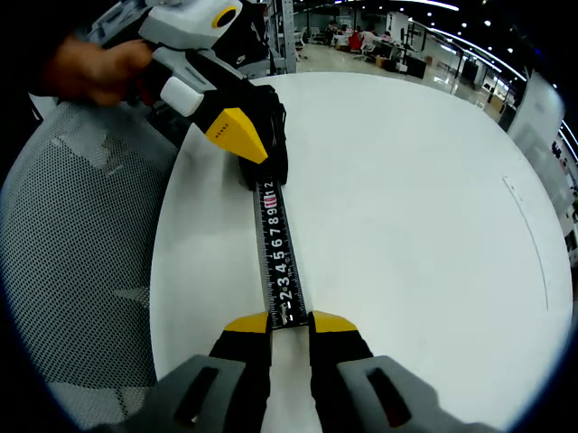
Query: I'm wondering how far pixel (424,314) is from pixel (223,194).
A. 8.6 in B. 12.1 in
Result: A.
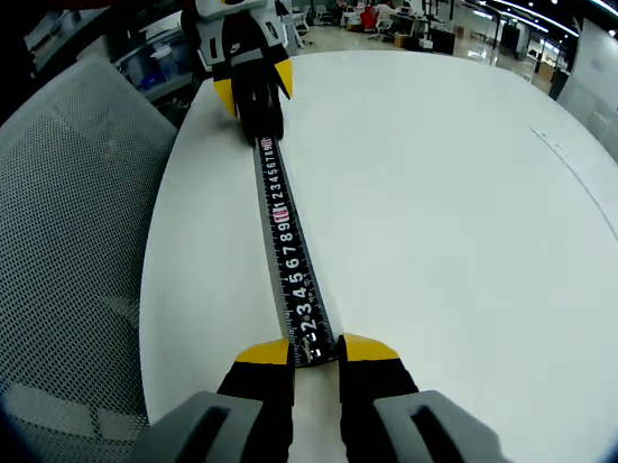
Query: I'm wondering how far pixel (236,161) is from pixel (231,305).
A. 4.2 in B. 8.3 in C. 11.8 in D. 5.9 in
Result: D.
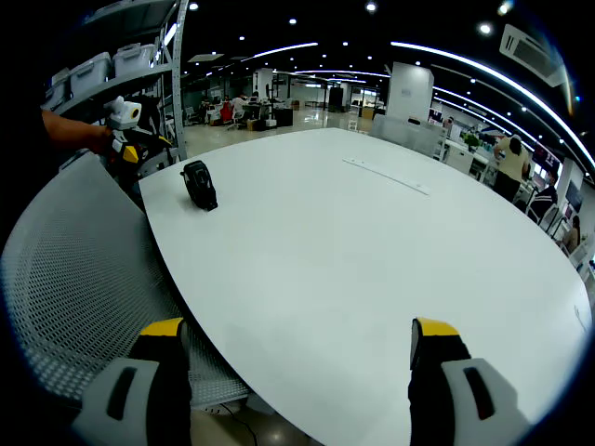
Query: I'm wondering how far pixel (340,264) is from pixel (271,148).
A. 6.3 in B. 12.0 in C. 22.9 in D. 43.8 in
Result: C.
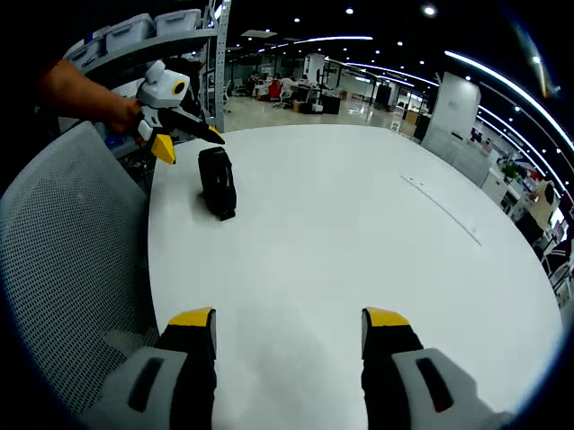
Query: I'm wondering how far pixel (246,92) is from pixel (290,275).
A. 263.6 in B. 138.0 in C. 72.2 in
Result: A.
